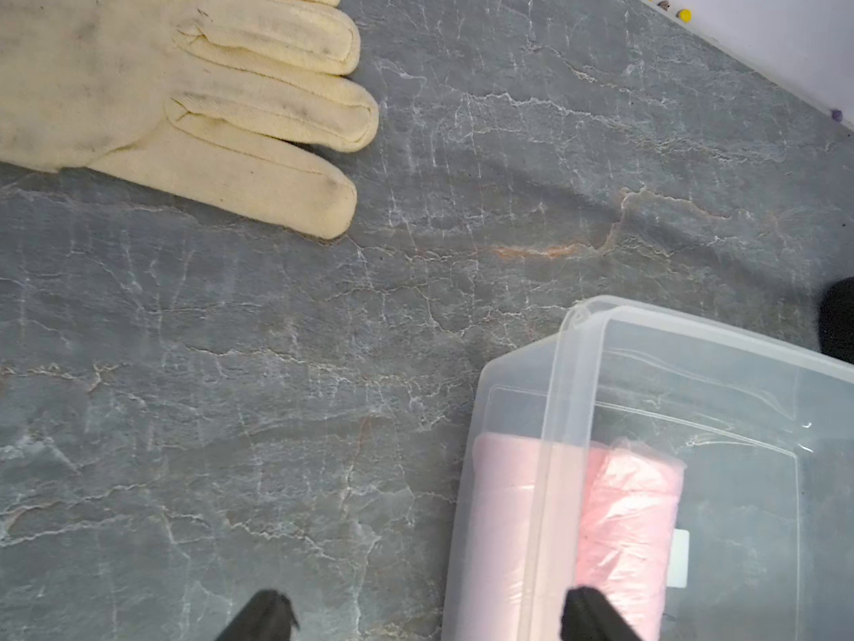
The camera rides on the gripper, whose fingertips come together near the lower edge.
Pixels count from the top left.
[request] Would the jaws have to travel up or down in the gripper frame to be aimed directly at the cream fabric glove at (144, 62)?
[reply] up
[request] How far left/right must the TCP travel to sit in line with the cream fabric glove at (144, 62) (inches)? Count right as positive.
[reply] -4.3
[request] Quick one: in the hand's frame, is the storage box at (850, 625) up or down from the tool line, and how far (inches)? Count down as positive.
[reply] 8.5
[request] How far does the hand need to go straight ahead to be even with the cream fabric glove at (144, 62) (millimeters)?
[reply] 155
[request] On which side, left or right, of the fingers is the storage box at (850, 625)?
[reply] right
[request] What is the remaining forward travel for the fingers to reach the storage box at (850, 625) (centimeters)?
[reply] 14.4
